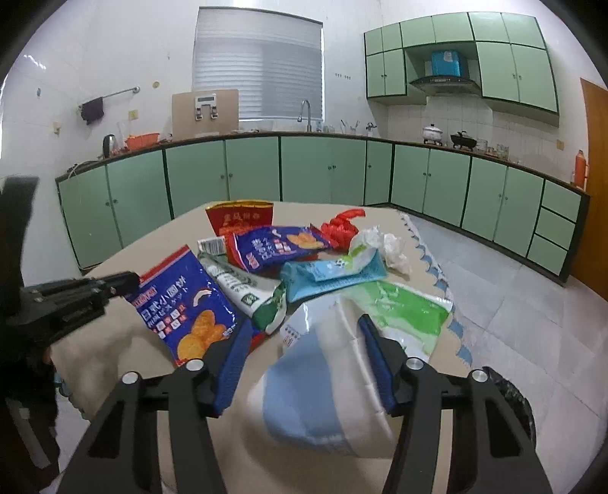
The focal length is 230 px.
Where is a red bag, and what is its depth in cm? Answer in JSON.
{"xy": [239, 219], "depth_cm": 31.8}
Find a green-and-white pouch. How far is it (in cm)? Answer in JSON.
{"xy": [399, 312], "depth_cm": 19.9}
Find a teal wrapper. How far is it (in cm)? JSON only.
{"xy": [331, 274], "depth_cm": 24.6}
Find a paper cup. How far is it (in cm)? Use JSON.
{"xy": [323, 388], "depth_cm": 9.9}
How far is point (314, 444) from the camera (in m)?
0.087
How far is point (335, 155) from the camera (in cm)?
191.6
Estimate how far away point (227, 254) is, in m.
0.272
